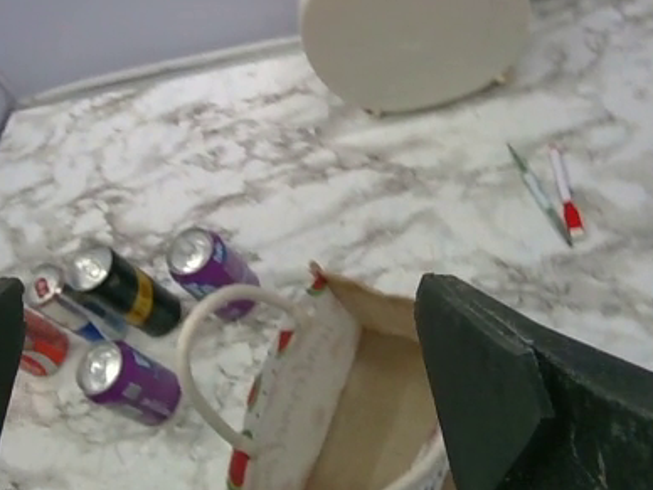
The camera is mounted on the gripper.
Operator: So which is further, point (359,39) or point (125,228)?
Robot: point (125,228)
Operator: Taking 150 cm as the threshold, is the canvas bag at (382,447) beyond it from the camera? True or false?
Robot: false
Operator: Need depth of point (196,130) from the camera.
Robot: ~92.0 cm
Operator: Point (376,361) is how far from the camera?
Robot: ~66.7 cm
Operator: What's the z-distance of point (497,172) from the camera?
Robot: ~72.6 cm
